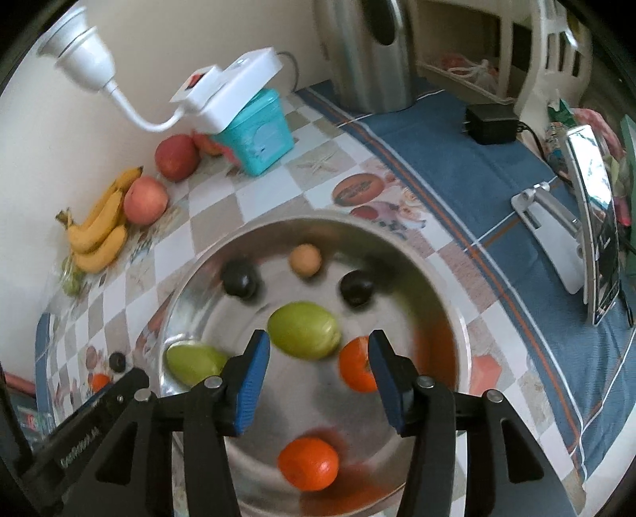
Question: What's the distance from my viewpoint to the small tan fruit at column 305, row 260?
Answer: 18.4 centimetres

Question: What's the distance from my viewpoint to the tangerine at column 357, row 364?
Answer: 13.5 centimetres

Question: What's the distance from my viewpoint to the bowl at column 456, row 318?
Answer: 12.7 centimetres

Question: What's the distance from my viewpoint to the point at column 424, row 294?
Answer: 14.7 centimetres

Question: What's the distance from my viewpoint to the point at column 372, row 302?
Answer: 17.6 centimetres

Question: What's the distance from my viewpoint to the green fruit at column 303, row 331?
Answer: 14.7 centimetres

